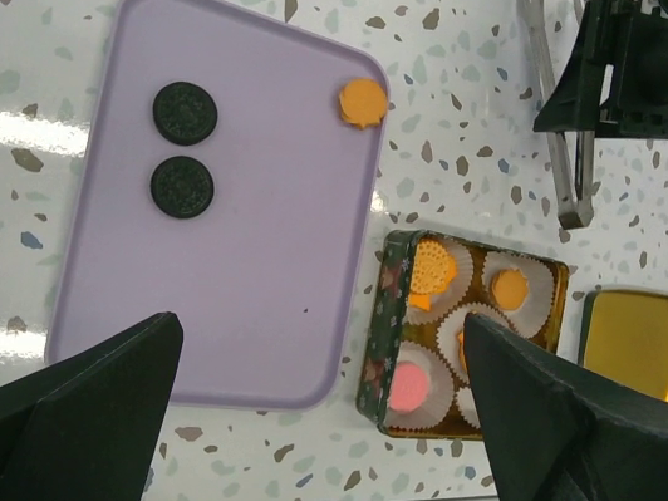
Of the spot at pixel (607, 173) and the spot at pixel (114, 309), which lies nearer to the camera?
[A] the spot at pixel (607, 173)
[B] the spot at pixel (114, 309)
[B] the spot at pixel (114, 309)
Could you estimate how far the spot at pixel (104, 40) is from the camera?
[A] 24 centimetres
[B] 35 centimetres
[B] 35 centimetres
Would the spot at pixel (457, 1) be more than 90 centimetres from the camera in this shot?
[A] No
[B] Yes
[A] No
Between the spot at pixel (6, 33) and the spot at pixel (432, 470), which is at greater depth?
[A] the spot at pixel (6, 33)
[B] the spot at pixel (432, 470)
[B] the spot at pixel (432, 470)
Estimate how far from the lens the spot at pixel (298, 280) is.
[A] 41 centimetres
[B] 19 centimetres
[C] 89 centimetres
[A] 41 centimetres
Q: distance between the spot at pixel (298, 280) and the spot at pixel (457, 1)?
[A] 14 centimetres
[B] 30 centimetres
[B] 30 centimetres
